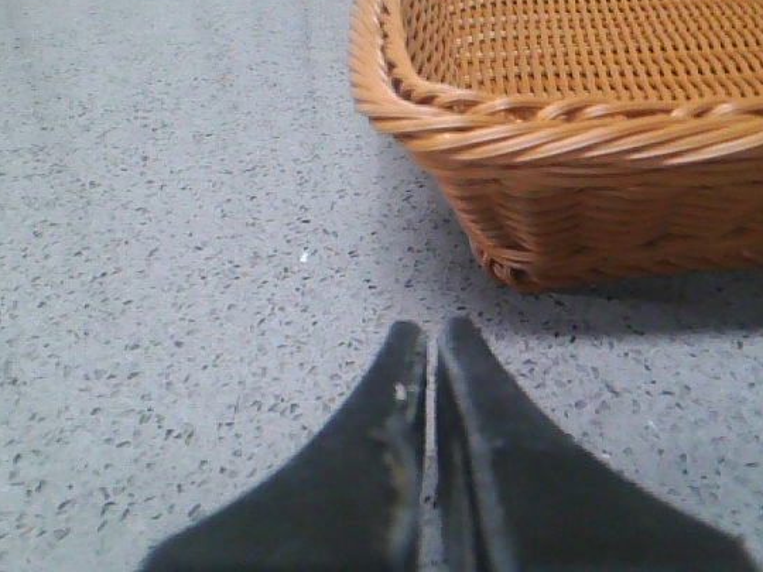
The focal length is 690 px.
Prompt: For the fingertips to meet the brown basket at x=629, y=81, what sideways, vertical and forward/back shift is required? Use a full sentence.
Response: In gripper coordinates, the offset from the fingertips to the brown basket at x=629, y=81 is 3.4in to the right, 0.7in up and 7.4in forward.

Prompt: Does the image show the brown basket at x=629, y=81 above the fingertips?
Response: Yes.

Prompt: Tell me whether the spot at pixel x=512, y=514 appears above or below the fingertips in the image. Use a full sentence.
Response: In the image, the spot at pixel x=512, y=514 is below the fingertips.

